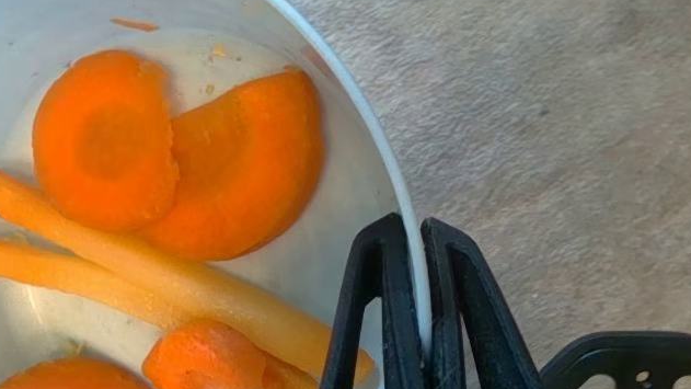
### What depth would a depth sensor at the camera report for point (430, 124)?
75 centimetres

### Say how far point (676, 276) is from point (513, 262).
18 centimetres

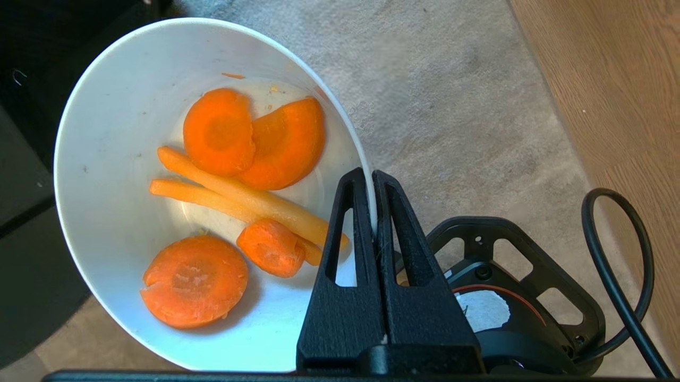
### What depth would a depth sensor at the camera report for point (627, 242)?
73 centimetres

### Say how far point (557, 110) is from point (23, 268).
91 centimetres

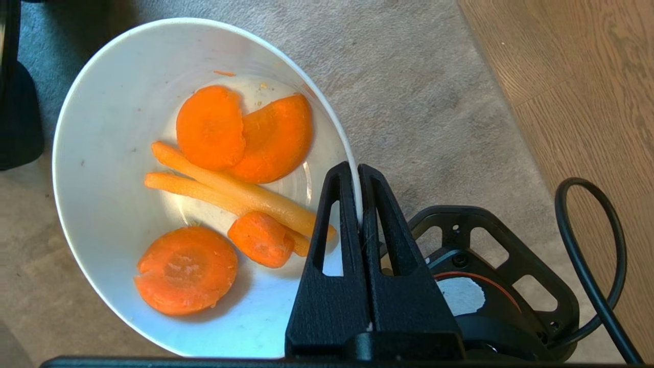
### What depth would a depth sensor at the camera report for point (545, 119)?
70 centimetres

### Say how far point (550, 162) is from point (583, 78).
18 centimetres

